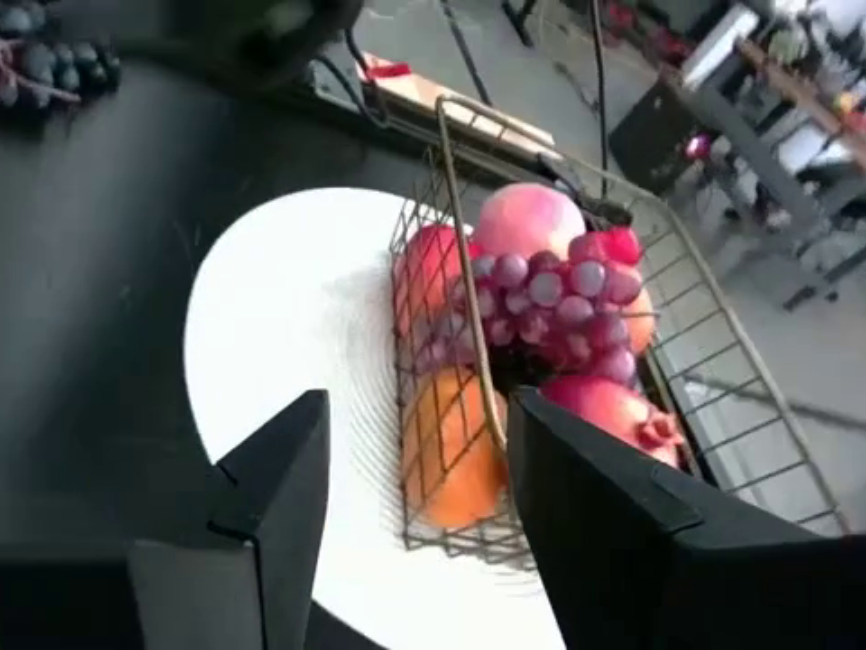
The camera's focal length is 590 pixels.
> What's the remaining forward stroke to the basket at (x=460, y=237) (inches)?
7.7 in.
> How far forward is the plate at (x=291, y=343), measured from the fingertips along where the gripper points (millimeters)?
231 mm.
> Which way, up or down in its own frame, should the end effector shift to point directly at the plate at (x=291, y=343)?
Down.
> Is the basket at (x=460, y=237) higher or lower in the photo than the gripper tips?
Higher.
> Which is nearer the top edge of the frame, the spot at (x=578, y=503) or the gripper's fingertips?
The gripper's fingertips.
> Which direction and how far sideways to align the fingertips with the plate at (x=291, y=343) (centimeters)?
Left: 6.1 cm.
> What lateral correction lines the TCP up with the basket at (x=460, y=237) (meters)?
Right: 0.032 m.
